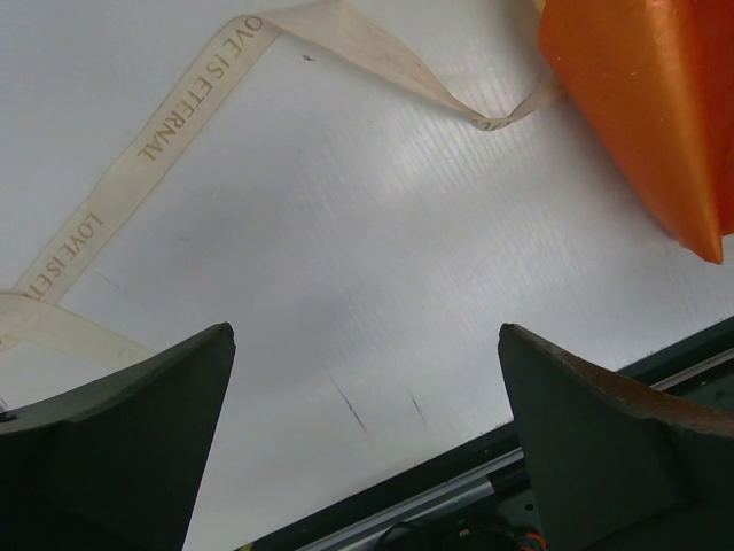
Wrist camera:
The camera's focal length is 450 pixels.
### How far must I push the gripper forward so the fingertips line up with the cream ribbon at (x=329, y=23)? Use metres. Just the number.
0.186

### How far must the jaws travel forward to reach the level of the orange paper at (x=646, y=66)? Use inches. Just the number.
5.2

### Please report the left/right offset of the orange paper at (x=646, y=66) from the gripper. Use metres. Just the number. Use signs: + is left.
-0.132

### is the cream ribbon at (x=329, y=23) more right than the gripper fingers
Nope

